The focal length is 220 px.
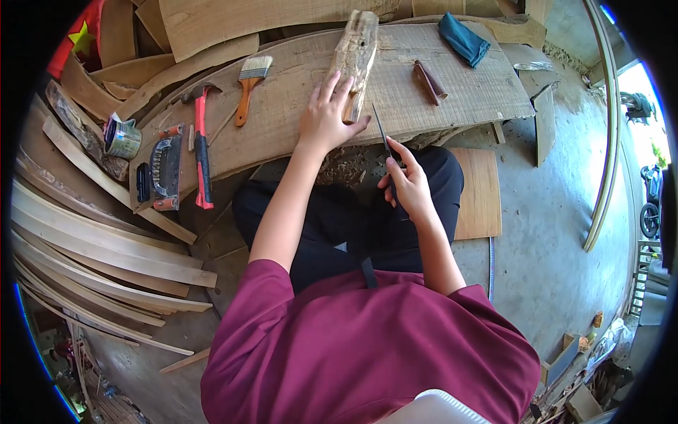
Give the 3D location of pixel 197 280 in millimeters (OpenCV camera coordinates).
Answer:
(-545, 230, 653)

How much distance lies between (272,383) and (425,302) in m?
0.23

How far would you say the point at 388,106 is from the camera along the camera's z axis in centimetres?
40.5

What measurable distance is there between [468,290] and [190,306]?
1019 millimetres

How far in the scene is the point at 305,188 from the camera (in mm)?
360

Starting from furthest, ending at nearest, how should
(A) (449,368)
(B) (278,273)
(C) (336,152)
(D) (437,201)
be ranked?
(C) (336,152) > (D) (437,201) > (B) (278,273) > (A) (449,368)

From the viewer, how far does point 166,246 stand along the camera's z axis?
2.301ft

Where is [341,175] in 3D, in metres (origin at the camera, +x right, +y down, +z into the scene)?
(-0.005, -0.147, 0.723)

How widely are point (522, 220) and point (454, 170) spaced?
21.82 inches

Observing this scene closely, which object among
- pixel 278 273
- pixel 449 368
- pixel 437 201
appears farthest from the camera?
pixel 437 201

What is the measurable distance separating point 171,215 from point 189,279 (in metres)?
0.32

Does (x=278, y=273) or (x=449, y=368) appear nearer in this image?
(x=449, y=368)

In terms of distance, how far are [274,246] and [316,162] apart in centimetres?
15.6

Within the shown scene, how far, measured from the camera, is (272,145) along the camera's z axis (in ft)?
1.36

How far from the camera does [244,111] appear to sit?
401 millimetres

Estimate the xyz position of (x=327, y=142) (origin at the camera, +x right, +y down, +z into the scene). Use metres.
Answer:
(-0.026, -0.131, 0.353)

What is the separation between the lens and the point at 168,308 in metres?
0.73

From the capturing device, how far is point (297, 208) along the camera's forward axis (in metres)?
0.36

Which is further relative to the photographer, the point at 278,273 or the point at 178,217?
the point at 178,217

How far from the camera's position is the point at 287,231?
351 mm

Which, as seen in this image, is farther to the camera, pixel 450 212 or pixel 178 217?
pixel 178 217

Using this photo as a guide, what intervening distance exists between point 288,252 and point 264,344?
0.566 feet

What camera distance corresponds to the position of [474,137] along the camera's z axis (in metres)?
0.71
